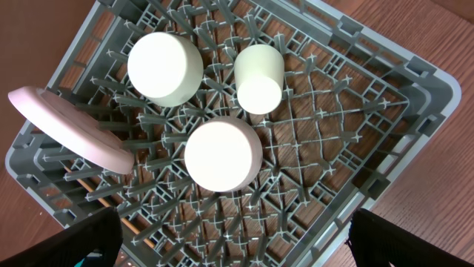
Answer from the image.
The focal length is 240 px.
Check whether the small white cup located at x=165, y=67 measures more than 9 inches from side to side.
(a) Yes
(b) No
b
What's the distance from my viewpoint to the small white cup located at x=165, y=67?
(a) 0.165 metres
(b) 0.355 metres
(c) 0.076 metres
b
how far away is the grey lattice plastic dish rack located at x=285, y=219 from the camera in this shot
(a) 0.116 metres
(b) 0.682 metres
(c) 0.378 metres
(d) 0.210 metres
c
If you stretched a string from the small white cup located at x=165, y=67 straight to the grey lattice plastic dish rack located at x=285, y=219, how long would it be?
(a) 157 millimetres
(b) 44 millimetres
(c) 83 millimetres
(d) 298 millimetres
d
